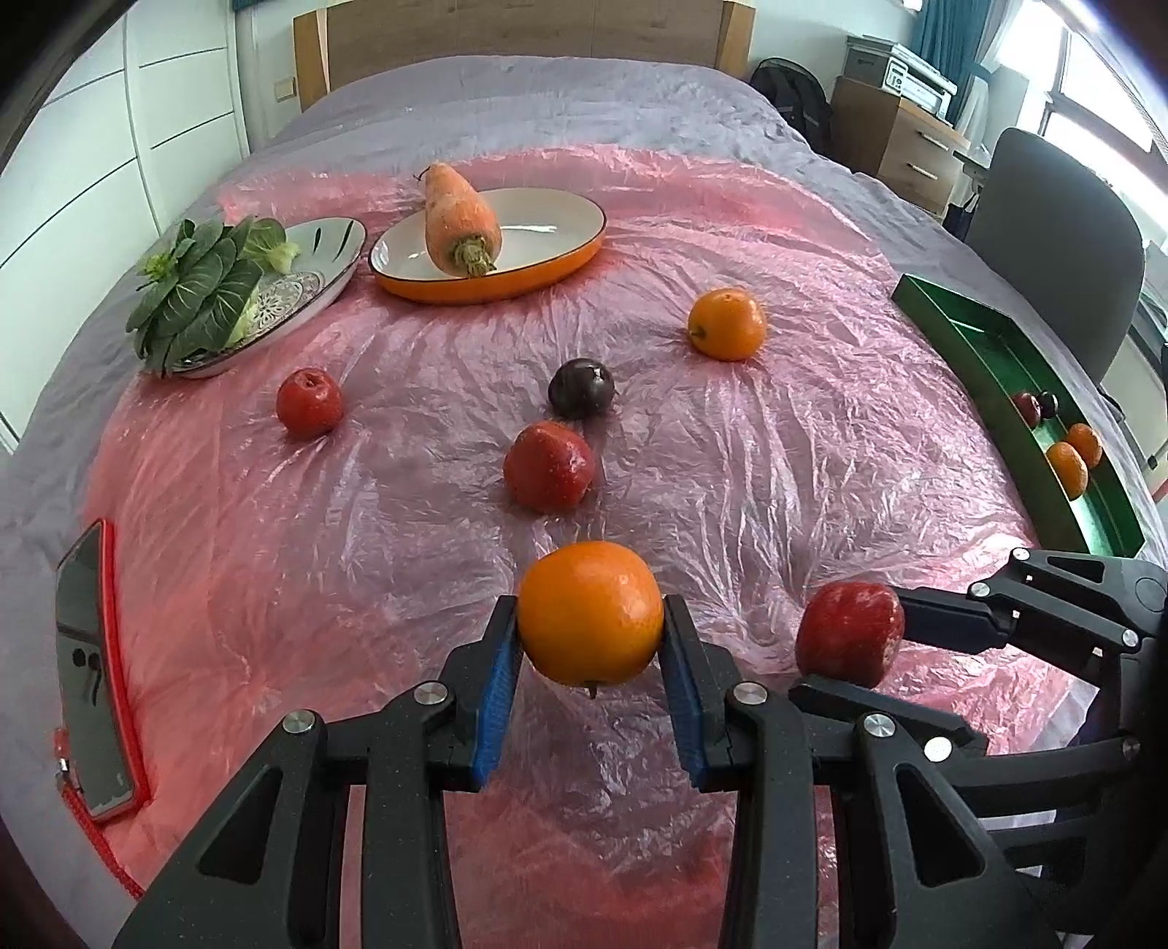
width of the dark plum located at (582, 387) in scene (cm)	2.9
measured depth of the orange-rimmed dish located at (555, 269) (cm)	24.3
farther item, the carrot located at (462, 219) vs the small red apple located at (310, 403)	carrot
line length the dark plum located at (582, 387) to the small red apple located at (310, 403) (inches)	4.7
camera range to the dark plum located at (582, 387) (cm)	18.2
